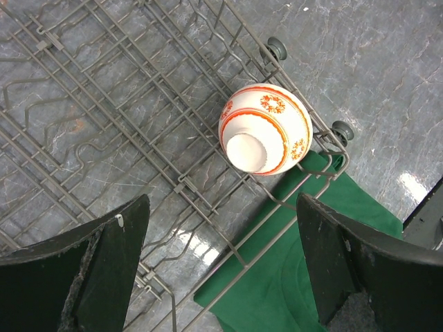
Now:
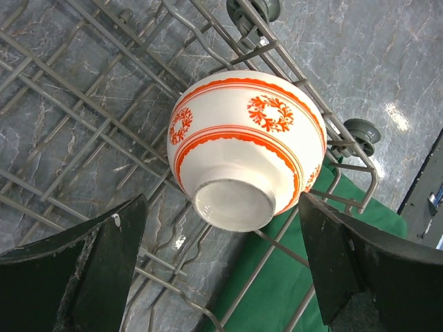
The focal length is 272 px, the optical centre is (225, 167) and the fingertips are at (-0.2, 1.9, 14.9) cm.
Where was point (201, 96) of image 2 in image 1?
[238, 95]
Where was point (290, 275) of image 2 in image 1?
[291, 233]
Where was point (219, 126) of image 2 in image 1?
[244, 108]
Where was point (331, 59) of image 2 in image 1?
[343, 90]
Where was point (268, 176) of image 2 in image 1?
[266, 136]
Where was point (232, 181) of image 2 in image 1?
[246, 134]
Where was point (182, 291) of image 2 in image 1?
[214, 225]
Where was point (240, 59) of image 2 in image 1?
[265, 79]
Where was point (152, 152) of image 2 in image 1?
[211, 131]
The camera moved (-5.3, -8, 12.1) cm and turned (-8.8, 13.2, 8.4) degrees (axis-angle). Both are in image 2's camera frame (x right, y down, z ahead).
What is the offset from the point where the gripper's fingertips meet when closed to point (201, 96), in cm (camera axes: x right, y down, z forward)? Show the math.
Match in image 1: (238, 95)
Lens distortion: small
Corrected for the turn = (238, 95) rotated by (8.8, -13.2, -8.4) degrees = (159, 49)
Parallax in y = 49 − 96 = -47 px
Pixels from centre = 49 − 167 = -118 px
Depth = (focal length × move down − pixels from centre × move ahead) / parallax = (272 × (-8) − (-118) × 12.1) / (-47) = (-2176 − (-1427.8)) / (-47) = -748.2 / (-47) = 15.9 cm
Right of the camera = (x − centre x) × depth / focal length = (201 − 225) × 15.9 / 272 = -1.4 cm
Down from the camera = (y − centre y) × depth / focal length = (96 − 167) × 15.9 / 272 = -4.2 cm
From the fingertips = (right, down, depth) − fingertips = (-1.4, -4.2, 15.9) − (-0.2, 1.9, 14.9) = (-1.2, -6.1, 1.0) cm
Is that point where the fingertips would close? no
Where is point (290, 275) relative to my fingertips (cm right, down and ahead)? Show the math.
Match in image 1: (291, 233)
Lens distortion: small
Corrected for the turn = (291, 233) rotated by (8.8, -13.2, -8.4) degrees = (232, 183)
Parallax in y = 183 − 275 = -92 px
Pixels from centre = 183 − 167 = 16 px
Depth = (focal length × move down − pixels from centre × move ahead) / parallax = (272 × (-8) − 16 × 12.1) / (-92) = (-2176 − 193.6) / (-92) = -2369.6 / (-92) = 25.8 cm
Right of the camera ≈ 6.2 cm
Down from the camera ≈ 10.4 cm
From the fingertips = (right, down, depth) − fingertips = (6.2, 10.4, 25.8) − (-0.2, 1.9, 14.9) = (6.4, 8.5, 10.9) cm
Is that point where the fingertips would close? no
